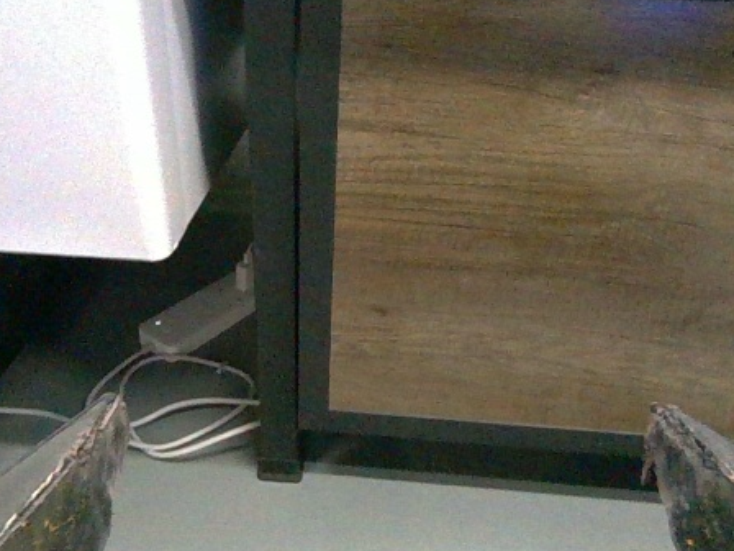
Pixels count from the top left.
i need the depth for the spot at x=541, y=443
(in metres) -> about 0.679 m
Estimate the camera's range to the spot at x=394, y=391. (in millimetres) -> about 661 mm
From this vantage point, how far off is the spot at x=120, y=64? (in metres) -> about 0.401 m
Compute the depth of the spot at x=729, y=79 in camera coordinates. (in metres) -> about 0.474 m
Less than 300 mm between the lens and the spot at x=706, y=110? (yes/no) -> no
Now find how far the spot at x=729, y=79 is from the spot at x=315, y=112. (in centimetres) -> about 29.6 cm
